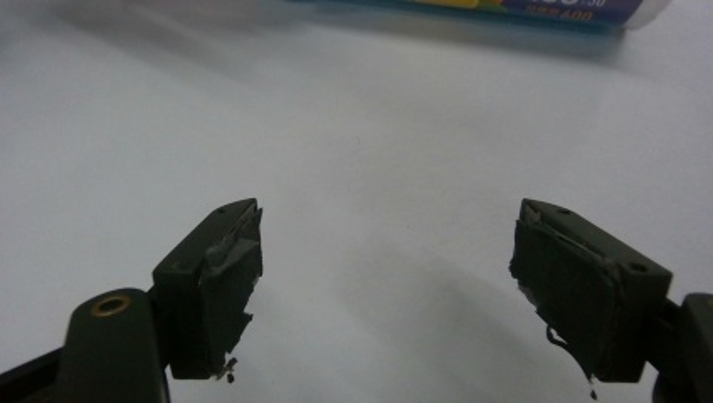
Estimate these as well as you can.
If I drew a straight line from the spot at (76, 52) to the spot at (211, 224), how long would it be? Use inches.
Straight-line distance, the spot at (76, 52) to the spot at (211, 224): 8.0 inches.
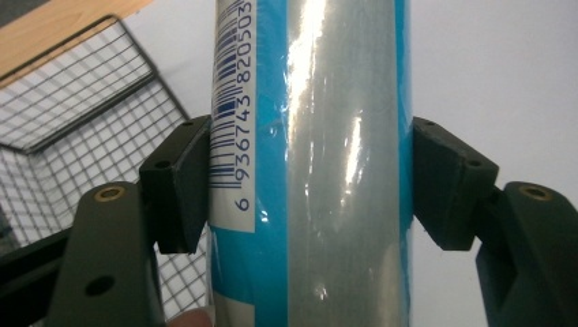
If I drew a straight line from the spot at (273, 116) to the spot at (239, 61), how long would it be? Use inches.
Straight-line distance, the spot at (273, 116) to the spot at (239, 61): 0.8 inches.
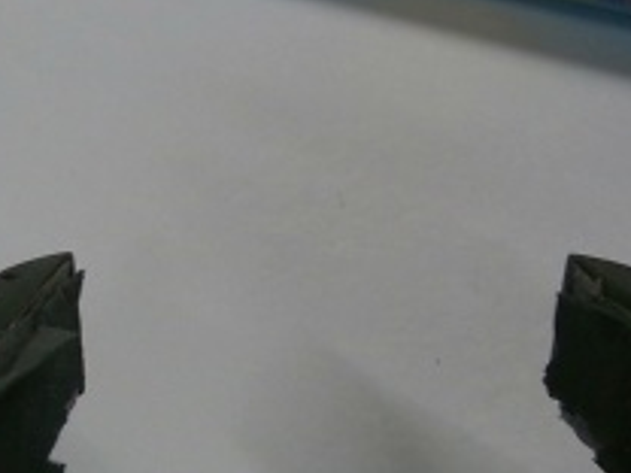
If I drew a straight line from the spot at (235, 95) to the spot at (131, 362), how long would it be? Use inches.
Straight-line distance, the spot at (235, 95) to the spot at (131, 362): 3.2 inches.
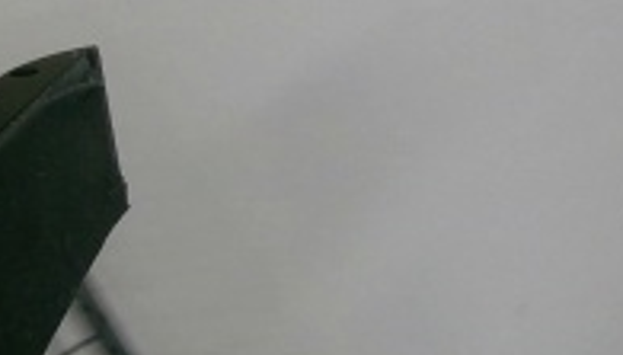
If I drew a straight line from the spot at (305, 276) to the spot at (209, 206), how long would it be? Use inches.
Straight-line distance, the spot at (305, 276) to the spot at (209, 206): 1.5 inches.
